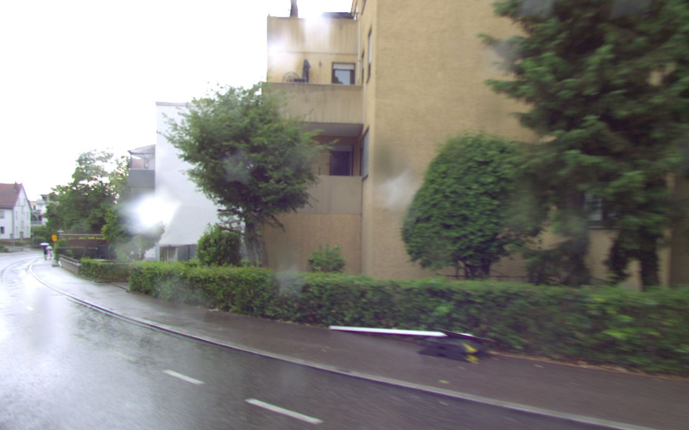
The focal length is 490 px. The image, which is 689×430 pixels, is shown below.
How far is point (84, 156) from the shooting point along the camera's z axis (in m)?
71.7

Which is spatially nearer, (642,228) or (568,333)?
(568,333)

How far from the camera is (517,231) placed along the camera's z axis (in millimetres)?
9622

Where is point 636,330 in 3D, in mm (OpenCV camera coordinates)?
(3404, 1319, 5754)

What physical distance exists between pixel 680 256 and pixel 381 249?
6617 millimetres

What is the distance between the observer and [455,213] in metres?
9.72

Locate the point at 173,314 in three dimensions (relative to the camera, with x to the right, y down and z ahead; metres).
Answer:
(-4.80, 2.70, 13.65)

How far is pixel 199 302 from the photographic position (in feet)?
41.5

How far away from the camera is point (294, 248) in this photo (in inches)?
606

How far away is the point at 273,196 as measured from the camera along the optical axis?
1159 cm

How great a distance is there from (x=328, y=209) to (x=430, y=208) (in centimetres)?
585

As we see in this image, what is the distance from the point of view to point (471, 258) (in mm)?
9550

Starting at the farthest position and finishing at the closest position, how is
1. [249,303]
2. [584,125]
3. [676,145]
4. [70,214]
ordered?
[70,214], [249,303], [584,125], [676,145]

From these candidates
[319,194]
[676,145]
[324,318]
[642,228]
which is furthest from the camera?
[319,194]

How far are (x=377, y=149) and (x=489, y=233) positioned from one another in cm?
469

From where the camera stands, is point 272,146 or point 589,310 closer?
point 589,310

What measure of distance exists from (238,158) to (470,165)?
5.13 meters

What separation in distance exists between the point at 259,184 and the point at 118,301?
689cm

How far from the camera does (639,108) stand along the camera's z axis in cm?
630

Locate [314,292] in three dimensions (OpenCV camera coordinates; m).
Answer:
(-0.56, 1.41, 9.09)

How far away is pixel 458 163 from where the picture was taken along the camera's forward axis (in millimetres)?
10190

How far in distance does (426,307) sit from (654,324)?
3.04 metres

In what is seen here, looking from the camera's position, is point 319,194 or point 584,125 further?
point 319,194
